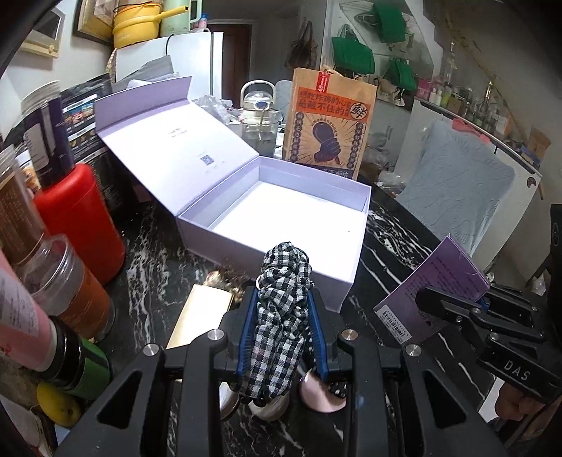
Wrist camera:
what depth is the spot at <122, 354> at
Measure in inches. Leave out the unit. 7
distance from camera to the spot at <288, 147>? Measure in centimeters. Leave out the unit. 38
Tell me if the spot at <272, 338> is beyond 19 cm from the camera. No.
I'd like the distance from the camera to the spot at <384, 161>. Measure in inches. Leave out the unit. 68
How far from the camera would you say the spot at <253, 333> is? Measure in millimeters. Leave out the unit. 99
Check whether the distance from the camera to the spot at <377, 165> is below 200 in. Yes.
